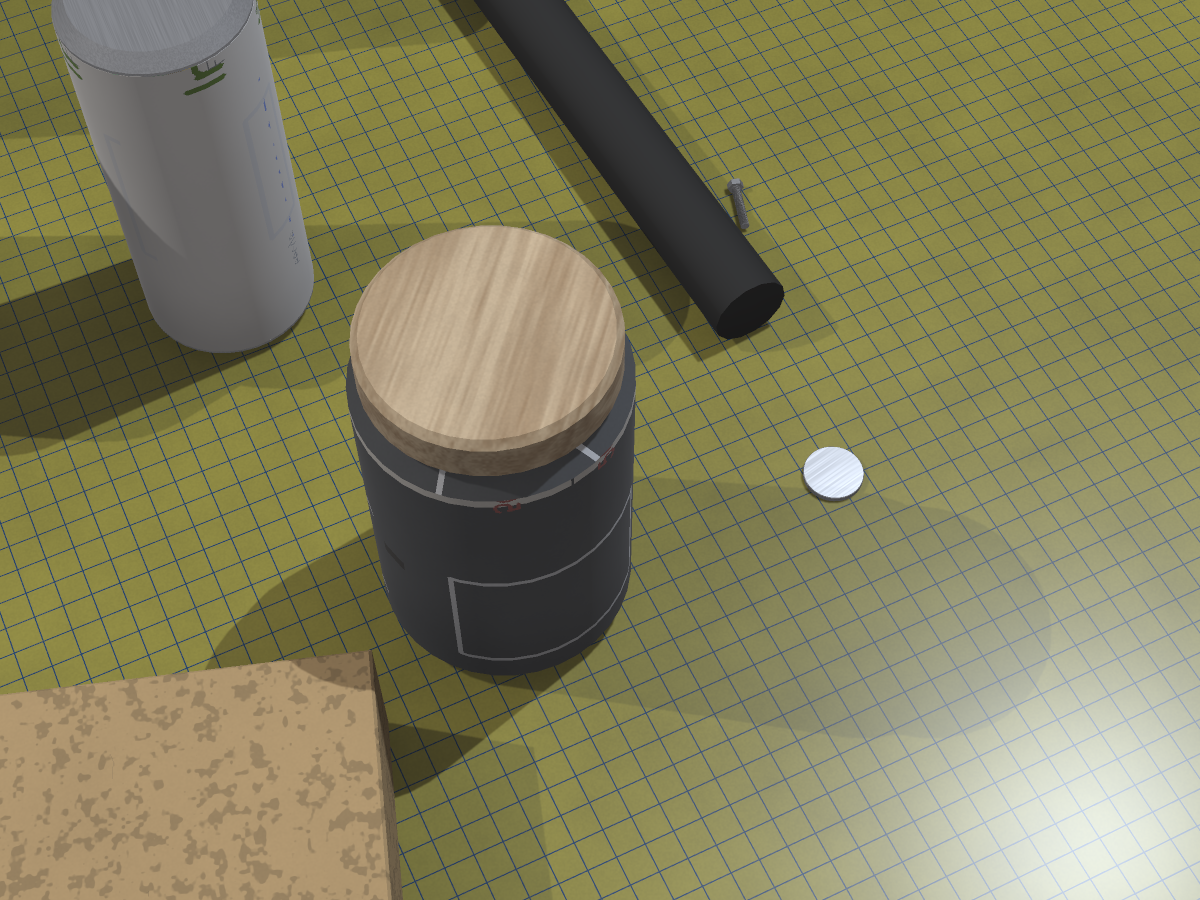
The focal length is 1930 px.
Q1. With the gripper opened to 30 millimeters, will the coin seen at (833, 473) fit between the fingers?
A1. yes

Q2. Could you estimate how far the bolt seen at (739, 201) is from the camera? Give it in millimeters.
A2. 635 millimeters

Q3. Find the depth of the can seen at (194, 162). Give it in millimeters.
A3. 526 millimeters

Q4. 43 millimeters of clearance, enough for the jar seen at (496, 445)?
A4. no

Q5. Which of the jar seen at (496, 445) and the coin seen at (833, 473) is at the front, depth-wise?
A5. the jar

